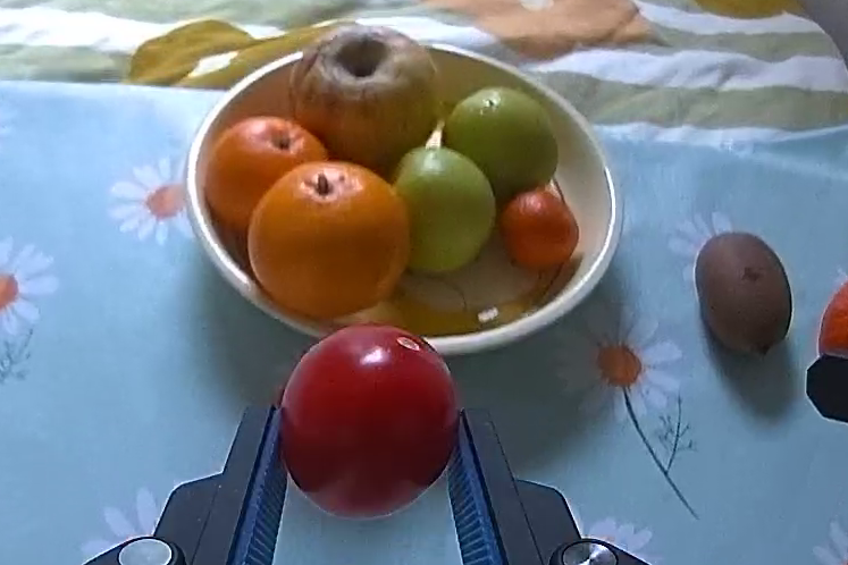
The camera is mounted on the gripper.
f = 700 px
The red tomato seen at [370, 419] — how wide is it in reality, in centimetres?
Close to 2.8 centimetres.

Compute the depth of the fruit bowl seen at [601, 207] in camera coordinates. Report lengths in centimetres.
The fruit bowl seen at [601, 207] sits about 31.5 centimetres away.

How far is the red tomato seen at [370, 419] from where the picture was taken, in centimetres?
Roughly 10.3 centimetres from the viewpoint.

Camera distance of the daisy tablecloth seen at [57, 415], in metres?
0.261 metres or so.

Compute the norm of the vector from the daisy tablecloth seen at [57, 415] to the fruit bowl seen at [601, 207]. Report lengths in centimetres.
It's about 25.8 centimetres.

